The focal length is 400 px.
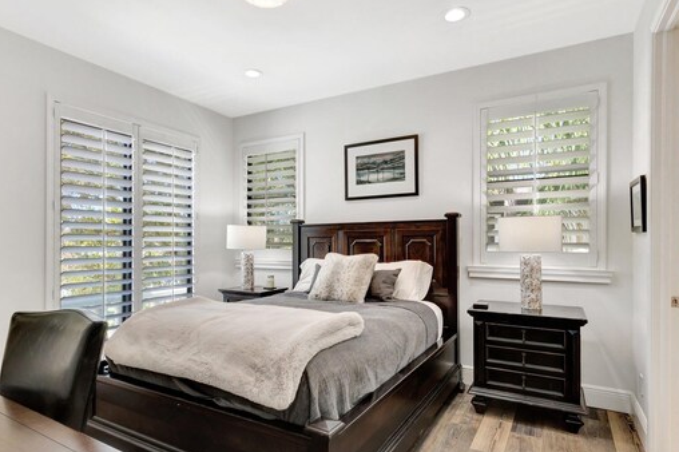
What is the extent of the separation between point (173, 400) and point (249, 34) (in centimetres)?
250

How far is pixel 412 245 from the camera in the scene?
12.1 ft

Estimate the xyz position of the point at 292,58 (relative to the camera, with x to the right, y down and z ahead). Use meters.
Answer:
(-0.40, -1.41, 3.38)

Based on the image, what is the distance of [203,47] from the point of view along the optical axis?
3172 mm

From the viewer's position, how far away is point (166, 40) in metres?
3.05

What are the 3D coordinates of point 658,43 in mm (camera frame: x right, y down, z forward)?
(1786, -1023, 2318)

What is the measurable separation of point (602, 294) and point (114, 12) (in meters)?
4.02

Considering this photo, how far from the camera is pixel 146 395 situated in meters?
2.06

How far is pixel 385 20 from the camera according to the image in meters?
2.83

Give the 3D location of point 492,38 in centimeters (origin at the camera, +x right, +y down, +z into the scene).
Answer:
(116, -143, 311)

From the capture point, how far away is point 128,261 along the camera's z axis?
364 cm

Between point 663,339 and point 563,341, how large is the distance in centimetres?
58

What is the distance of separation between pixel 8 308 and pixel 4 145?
1.18 meters

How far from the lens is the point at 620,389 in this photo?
3006 millimetres

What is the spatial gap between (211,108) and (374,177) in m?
2.12

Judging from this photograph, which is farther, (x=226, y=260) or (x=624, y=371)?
(x=226, y=260)

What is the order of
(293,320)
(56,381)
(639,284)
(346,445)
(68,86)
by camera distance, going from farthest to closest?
(68,86)
(639,284)
(293,320)
(346,445)
(56,381)

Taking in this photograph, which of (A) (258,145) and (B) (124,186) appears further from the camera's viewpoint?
(A) (258,145)

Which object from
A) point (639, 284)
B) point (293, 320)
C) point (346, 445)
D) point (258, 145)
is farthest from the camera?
point (258, 145)

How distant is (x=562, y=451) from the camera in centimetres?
244

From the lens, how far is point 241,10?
2664mm

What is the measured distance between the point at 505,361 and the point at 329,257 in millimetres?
1605

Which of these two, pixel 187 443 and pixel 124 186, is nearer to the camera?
pixel 187 443
